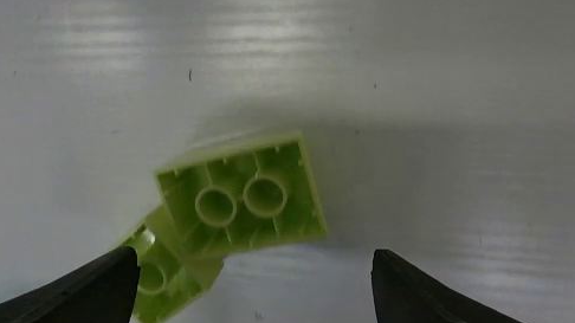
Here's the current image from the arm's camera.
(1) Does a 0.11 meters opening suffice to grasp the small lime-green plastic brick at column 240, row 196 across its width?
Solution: Yes
